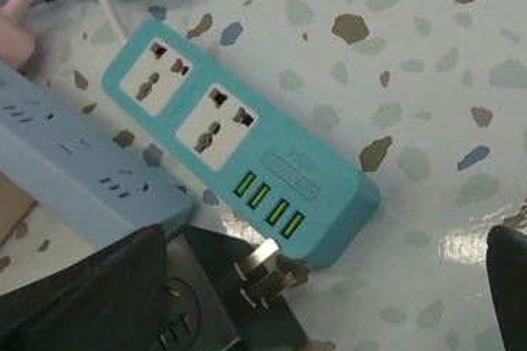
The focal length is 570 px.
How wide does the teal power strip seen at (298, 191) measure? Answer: 0.048m.
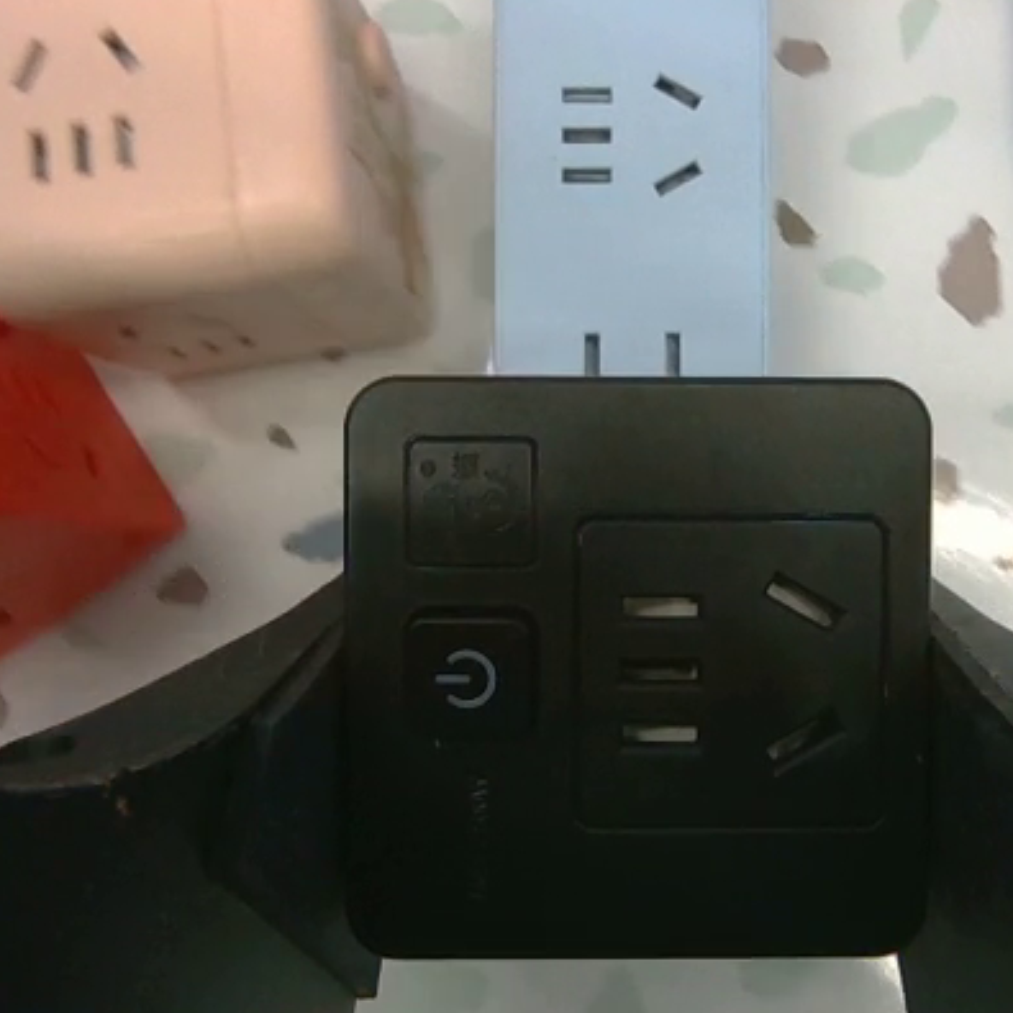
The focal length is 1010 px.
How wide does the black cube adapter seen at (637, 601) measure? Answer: 0.057m.
